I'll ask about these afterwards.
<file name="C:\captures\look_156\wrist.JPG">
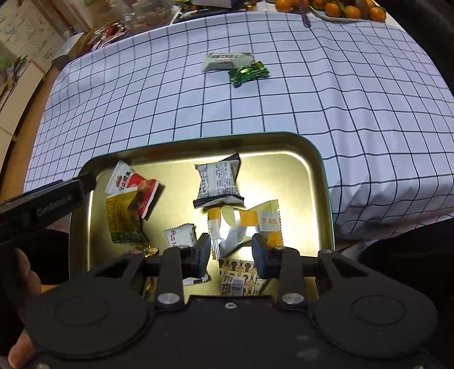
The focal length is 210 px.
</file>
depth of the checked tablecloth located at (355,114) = 9 inches
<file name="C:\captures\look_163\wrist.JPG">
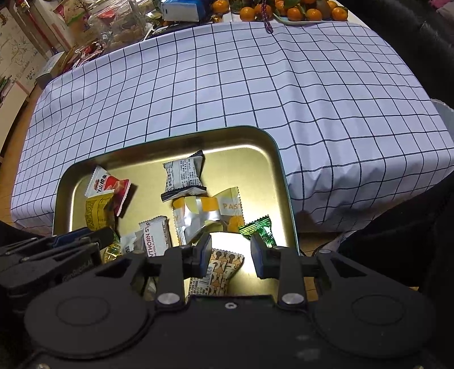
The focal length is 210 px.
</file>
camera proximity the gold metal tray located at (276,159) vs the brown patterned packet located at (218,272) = the brown patterned packet
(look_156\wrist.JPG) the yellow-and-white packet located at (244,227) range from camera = 8 inches
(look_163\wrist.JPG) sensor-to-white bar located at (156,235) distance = 9 inches
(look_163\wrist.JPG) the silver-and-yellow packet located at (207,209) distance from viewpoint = 9 inches
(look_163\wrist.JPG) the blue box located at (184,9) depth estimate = 14 inches
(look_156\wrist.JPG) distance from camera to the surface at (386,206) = 8 inches
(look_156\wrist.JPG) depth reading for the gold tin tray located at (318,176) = 8 inches
